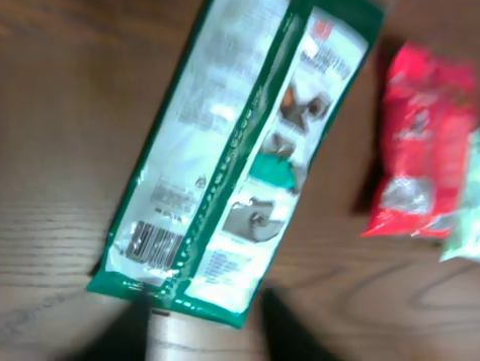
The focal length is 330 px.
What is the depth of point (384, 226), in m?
0.283
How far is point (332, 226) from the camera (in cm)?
30.7
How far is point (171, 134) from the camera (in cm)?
25.1
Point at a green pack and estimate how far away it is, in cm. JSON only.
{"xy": [277, 51], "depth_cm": 24.9}
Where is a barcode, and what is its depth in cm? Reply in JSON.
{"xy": [156, 242], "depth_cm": 25.6}
